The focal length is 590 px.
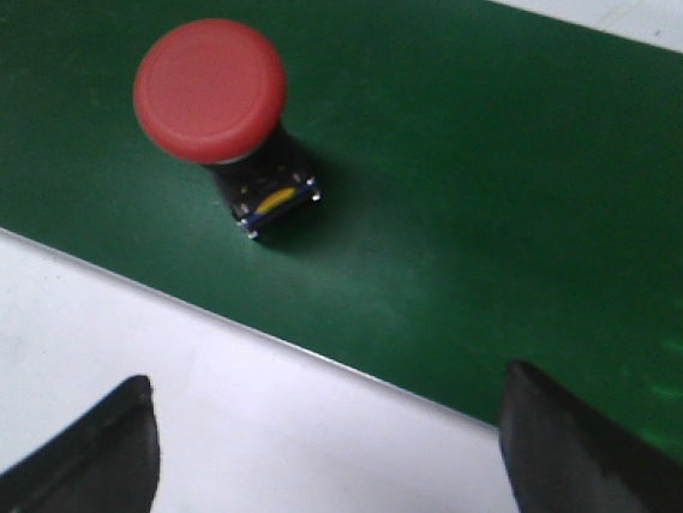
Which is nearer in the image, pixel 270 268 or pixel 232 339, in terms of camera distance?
pixel 270 268

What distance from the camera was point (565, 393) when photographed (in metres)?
0.100

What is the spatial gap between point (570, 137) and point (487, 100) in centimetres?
3.2

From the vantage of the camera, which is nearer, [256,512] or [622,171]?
[622,171]

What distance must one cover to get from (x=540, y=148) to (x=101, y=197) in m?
0.161

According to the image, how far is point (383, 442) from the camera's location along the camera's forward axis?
0.258 meters

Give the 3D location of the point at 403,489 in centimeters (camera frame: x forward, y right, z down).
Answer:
(25.3, 2.6, 9.8)

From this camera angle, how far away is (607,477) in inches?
3.03

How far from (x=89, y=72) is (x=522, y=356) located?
194 mm

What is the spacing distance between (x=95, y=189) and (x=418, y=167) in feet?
0.395

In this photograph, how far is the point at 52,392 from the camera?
27.2cm

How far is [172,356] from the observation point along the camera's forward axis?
0.274 metres

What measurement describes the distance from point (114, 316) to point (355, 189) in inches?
5.56

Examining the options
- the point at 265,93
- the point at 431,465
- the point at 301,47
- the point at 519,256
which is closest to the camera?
the point at 265,93

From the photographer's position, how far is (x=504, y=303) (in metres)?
0.202

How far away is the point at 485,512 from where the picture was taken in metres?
0.249

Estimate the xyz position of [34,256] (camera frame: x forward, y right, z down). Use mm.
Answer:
(287, -150, 0)

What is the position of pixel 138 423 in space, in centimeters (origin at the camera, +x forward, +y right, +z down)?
(10.0, -3.4, 2.8)

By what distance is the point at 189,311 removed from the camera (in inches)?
10.95

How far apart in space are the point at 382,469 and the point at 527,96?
162mm

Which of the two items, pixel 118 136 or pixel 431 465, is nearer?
pixel 118 136

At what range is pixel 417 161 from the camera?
215 mm

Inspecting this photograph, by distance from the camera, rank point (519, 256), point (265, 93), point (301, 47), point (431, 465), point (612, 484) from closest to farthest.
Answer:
point (612, 484) → point (265, 93) → point (519, 256) → point (301, 47) → point (431, 465)
